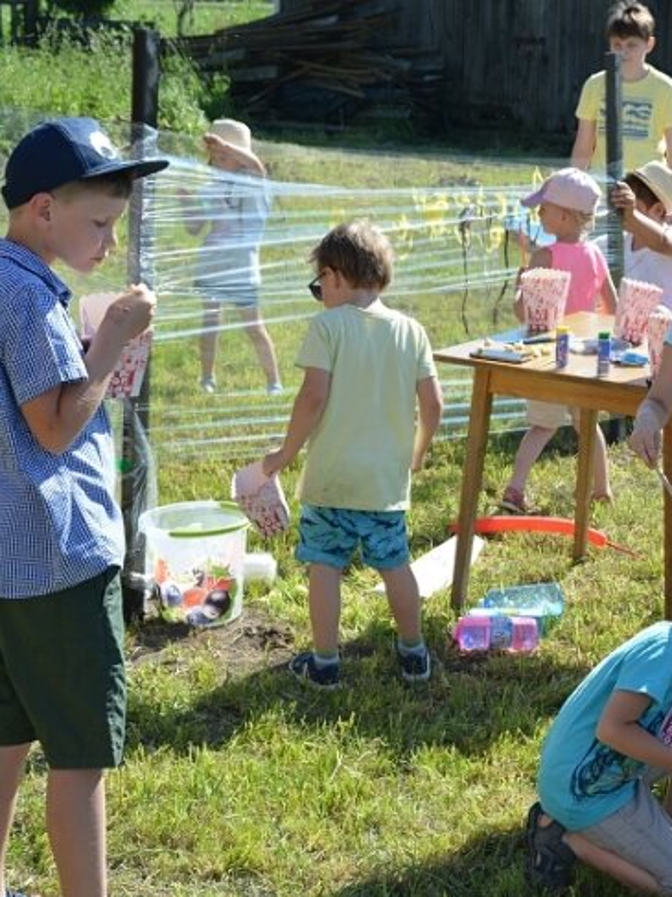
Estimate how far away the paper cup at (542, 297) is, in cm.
622.7
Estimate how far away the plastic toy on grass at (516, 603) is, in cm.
580.9
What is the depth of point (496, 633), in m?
5.480
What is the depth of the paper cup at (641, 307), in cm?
595.7
